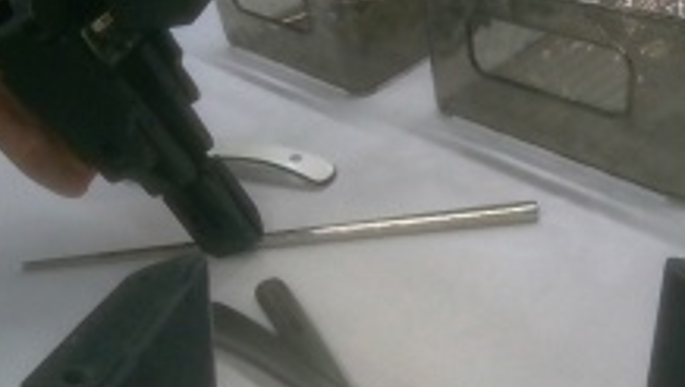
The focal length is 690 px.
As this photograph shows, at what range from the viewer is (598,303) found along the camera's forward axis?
24.1 centimetres

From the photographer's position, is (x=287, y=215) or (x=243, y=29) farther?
(x=243, y=29)

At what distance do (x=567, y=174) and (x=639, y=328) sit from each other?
94mm

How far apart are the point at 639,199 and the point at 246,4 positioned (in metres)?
0.27

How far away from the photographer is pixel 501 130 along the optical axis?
1.106ft

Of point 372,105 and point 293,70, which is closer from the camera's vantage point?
point 372,105

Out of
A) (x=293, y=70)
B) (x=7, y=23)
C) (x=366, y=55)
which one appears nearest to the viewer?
(x=7, y=23)

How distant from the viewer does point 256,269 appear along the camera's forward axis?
0.969 ft

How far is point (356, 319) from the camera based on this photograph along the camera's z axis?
0.26m

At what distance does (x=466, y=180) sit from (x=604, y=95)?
2.74 inches

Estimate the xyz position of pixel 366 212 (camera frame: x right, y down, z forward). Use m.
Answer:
(0.011, 0.009, 0.312)

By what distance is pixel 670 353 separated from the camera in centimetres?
9.2

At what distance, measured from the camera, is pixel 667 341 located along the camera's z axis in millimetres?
93

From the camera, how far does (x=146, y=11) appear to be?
0.23m

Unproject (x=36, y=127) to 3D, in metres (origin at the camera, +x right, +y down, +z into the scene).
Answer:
(-0.111, -0.024, 0.256)

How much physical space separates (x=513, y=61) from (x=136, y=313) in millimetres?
256

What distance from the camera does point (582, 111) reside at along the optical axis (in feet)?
0.94

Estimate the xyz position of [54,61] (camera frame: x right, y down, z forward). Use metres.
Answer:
(-0.093, -0.043, 0.230)

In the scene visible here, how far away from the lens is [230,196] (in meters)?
0.30

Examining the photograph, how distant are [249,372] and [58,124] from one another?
11.0 cm

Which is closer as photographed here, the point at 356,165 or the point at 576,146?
the point at 576,146

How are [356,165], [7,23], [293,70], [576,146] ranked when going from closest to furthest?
1. [7,23]
2. [576,146]
3. [356,165]
4. [293,70]

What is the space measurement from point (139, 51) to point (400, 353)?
5.94 inches
